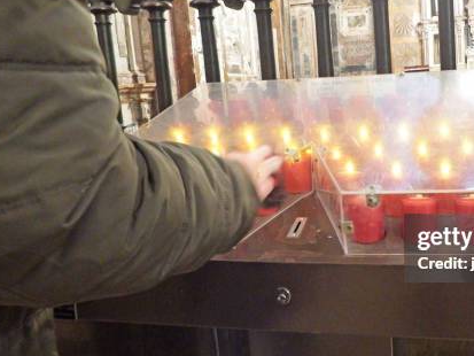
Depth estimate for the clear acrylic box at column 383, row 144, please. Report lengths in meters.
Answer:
about 1.169 m
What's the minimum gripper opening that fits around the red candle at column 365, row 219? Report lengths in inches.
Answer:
about 1.8 in
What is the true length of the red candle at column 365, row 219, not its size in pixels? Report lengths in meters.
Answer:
about 0.070 m
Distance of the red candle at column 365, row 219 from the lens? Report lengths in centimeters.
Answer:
about 103.3 cm
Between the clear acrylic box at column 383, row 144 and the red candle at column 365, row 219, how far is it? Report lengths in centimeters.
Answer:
about 17.6 cm
